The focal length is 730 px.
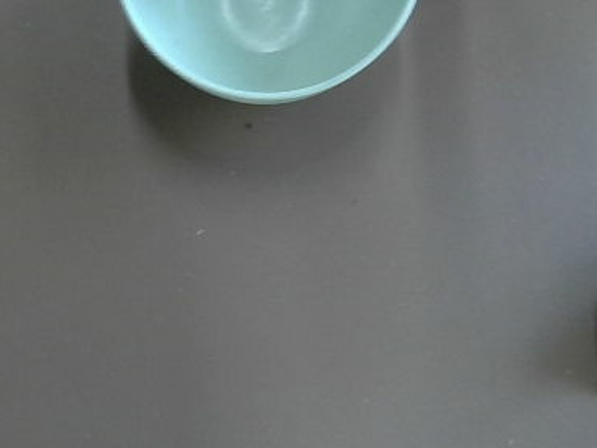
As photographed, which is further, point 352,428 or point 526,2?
point 526,2

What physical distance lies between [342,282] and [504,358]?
0.086m

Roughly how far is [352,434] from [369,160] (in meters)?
0.134

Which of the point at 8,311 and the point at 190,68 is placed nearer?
the point at 190,68

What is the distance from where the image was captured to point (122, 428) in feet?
1.138

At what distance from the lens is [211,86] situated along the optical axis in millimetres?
312

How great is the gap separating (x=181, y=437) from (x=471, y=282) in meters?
0.160

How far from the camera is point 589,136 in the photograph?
0.375 meters

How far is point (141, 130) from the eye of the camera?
14.28 inches

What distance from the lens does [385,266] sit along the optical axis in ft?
1.190

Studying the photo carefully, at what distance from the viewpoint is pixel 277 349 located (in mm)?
355

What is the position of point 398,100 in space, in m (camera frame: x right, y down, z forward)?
(0.050, -0.062, 0.372)

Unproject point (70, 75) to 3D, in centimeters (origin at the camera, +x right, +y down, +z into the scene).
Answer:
(-11.5, -7.5, 36.4)

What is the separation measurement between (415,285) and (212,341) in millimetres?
103

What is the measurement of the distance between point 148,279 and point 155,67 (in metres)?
0.107

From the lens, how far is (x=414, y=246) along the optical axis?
0.365 m

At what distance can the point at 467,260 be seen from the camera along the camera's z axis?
36.5 cm

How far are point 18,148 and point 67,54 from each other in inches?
2.10

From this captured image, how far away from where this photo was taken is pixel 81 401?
34.7 centimetres

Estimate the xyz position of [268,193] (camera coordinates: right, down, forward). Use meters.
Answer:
(-0.015, -0.015, 0.363)

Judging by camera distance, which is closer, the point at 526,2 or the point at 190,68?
the point at 190,68

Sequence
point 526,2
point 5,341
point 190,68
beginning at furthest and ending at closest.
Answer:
point 526,2 > point 5,341 > point 190,68

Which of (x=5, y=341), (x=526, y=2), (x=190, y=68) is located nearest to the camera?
(x=190, y=68)
